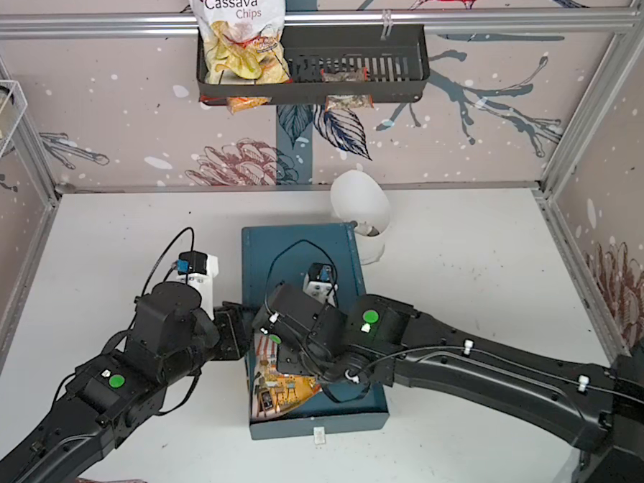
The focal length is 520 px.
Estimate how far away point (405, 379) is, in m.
0.51
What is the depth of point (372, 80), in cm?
93.9
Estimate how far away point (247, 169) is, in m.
1.25
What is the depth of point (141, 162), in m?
1.22
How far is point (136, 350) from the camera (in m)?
0.58
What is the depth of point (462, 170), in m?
1.25
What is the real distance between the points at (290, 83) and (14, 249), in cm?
69.7
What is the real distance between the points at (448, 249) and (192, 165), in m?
0.61
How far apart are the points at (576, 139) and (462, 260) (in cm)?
38.6
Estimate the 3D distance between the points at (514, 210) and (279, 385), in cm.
75.6
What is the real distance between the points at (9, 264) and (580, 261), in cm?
125.1
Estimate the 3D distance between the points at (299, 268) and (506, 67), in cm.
68.7
